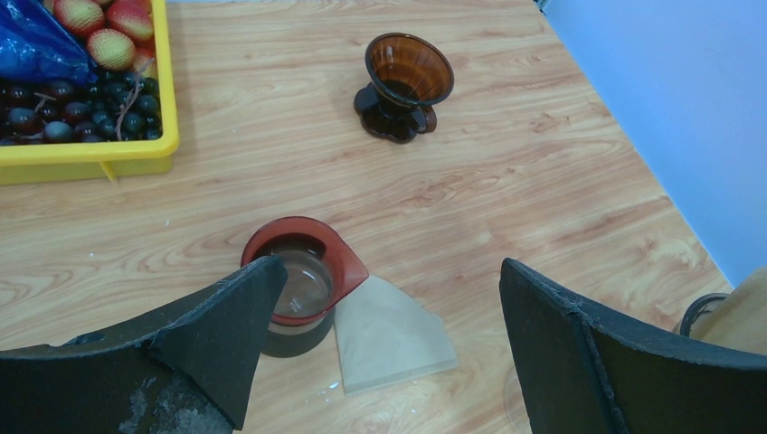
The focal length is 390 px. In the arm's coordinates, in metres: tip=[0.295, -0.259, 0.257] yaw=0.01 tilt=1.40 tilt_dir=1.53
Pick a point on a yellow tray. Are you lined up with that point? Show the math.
Yellow tray: pixel (33, 163)
Spot straight below the gripper: (313, 362)
Gap right in the image ~ -0.240 m
Gap up in the image ~ 0.128 m
Image right, in the arm's axes = (cos(yaw), sin(yaw)) = (cos(0.01), sin(0.01)) = (1.000, 0.010)
Image up, in the arm's axes = (-sin(yaw), cos(yaw)) = (-0.010, 1.000)
Move = gap right * image right + gap up * image up = -0.240 * (1.000, 0.010) + 0.128 * (-0.010, 1.000) = (-0.241, 0.126) m
Goal = tip + move = (0.295, -0.259) + (-0.241, 0.126) = (0.054, -0.133) m
Distance to move = sqrt((-0.241)**2 + 0.126**2) = 0.272 m
Lined up (within 0.02 m)? 0.272 >= 0.02, so no
